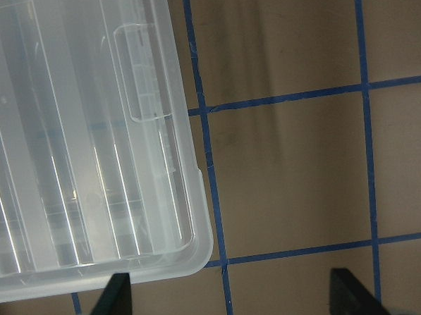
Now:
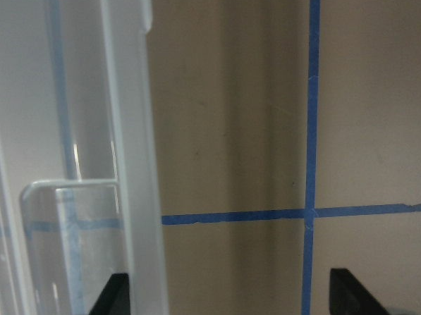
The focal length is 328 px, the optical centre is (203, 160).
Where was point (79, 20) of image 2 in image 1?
out of view
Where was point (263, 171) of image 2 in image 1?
[328, 59]
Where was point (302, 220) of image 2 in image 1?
[360, 93]
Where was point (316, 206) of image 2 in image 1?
[369, 81]
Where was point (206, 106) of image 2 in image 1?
[285, 17]
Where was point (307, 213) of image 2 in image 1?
[363, 86]
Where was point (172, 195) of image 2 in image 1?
[266, 83]
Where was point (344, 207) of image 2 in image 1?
[390, 80]
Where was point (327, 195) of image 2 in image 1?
[376, 72]
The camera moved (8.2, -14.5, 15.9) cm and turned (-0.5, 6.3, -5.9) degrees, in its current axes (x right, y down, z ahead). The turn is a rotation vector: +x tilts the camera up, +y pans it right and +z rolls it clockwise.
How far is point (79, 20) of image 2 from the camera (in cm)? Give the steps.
Match in image 1: out of view, so can't triangulate
Estimated depth ≈ 29.3 cm
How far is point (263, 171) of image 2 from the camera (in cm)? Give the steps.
Match in image 1: (328, 59)
Lens distortion: small
With the camera's turn undone = (328, 59) rotated by (0.5, -6.3, 5.9) degrees = (298, 71)
Parallax in y = 71 - 171 = -100 px
Pixels from centre = 71 - 160 = -89 px
Depth = (focal length × move down - pixels from centre × move ahead) / parallax = (328 × (-14.5) - (-89) × 15.9) / (-100) = (-4756 - (-1415.1)) / (-100) = -3340.9 / (-100) = 33.4 cm
